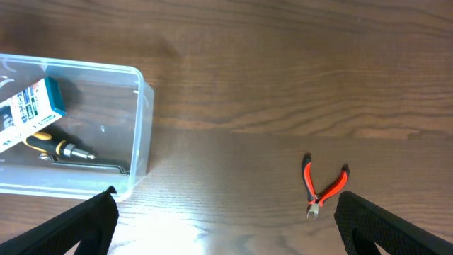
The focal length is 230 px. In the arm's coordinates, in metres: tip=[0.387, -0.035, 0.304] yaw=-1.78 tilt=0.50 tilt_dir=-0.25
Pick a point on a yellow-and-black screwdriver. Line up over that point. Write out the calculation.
Yellow-and-black screwdriver: pixel (39, 142)
Going straight down, the gripper lands at: (221, 157)
Error right in the image ≈ -0.302 m
Error up in the image ≈ 0.025 m
Image right, in the arm's axes = (cos(yaw), sin(yaw)) = (cos(-1.78), sin(-1.78)) = (-0.208, -0.978)
Image up, in the arm's axes = (-sin(yaw), cos(yaw)) = (0.978, -0.208)
Move = error right × image right + error up × image up = -0.302 × (-0.208, -0.978) + 0.025 × (0.978, -0.208) = (0.087, 0.290) m
Target = tip + move = (0.387, -0.035) + (0.087, 0.290) = (0.474, 0.255) m
Distance to move = √(0.087² + 0.290²) = 0.303 m
Lined up to begin with (within 0.02 m)? 0.303 ≥ 0.02, so no
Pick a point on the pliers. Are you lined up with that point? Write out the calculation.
Pliers: pixel (316, 201)
Going straight down, the gripper lands at: (221, 157)
Error right in the image ≈ 0.170 m
Error up in the image ≈ -0.076 m
Image right, in the arm's axes = (cos(yaw), sin(yaw)) = (cos(-1.78), sin(-1.78)) = (-0.208, -0.978)
Image up, in the arm's axes = (-sin(yaw), cos(yaw)) = (0.978, -0.208)
Move = error right × image right + error up × image up = 0.170 × (-0.208, -0.978) + (-0.076) × (0.978, -0.208) = (-0.110, -0.150) m
Target = tip + move = (0.387, -0.035) + (-0.110, -0.150) = (0.277, -0.185) m
Distance to move = √((-0.110)² + (-0.150)²) = 0.186 m
Lined up (within 0.02 m)? 0.186 ≥ 0.02, so no
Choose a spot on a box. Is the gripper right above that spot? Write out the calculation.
Box: pixel (32, 109)
Going straight down, the gripper lands at: (221, 157)
Error right in the image ≈ -0.305 m
Error up in the image ≈ 0.077 m
Image right, in the arm's axes = (cos(yaw), sin(yaw)) = (cos(-1.78), sin(-1.78)) = (-0.208, -0.978)
Image up, in the arm's axes = (-sin(yaw), cos(yaw)) = (0.978, -0.208)
Move = error right × image right + error up × image up = -0.305 × (-0.208, -0.978) + 0.077 × (0.978, -0.208) = (0.139, 0.282) m
Target = tip + move = (0.387, -0.035) + (0.139, 0.282) = (0.526, 0.247) m
Distance to move = √(0.139² + 0.282²) = 0.314 m
Lined up (within 0.02 m)? 0.314 ≥ 0.02, so no
